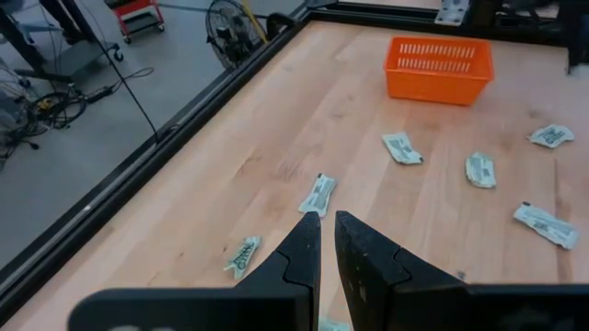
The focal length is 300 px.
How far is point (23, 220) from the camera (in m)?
1.507
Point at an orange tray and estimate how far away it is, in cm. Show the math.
Location: (433, 82)
Endpoints: (384, 69), (492, 73)
Apparent span = sqrt((492 - 384)**2 + (73 - 69)**2) = 108 px
True span ~ 14.9 cm
Distance = focal length * true span / apparent span = 300 * 14.9 / 108 = 41.4 cm
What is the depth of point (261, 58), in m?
0.596
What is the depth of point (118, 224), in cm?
37.8
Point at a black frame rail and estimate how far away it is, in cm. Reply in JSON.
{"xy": [508, 28], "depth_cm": 55.7}
